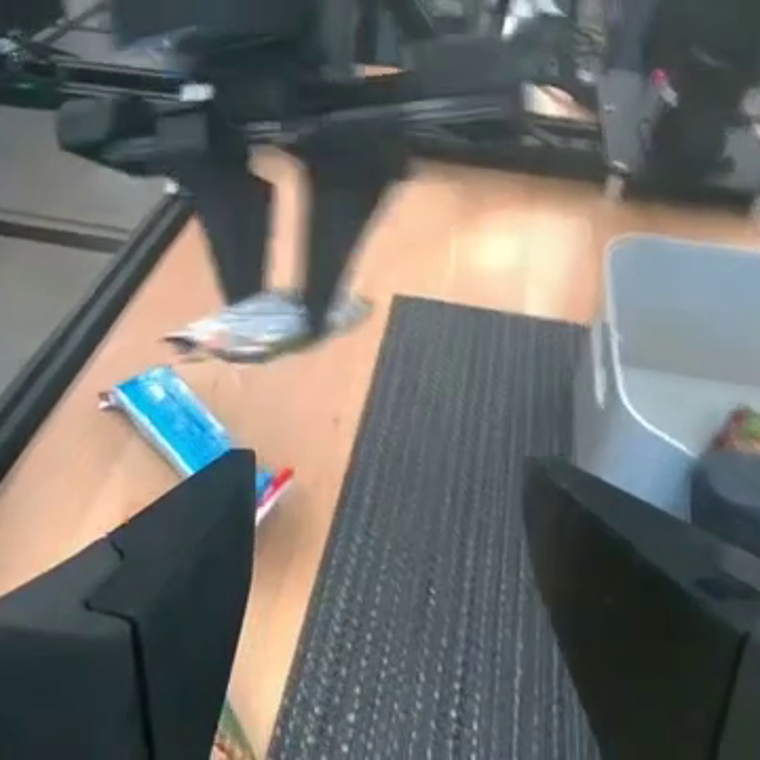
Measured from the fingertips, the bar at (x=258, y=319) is 15.8 centimetres away.
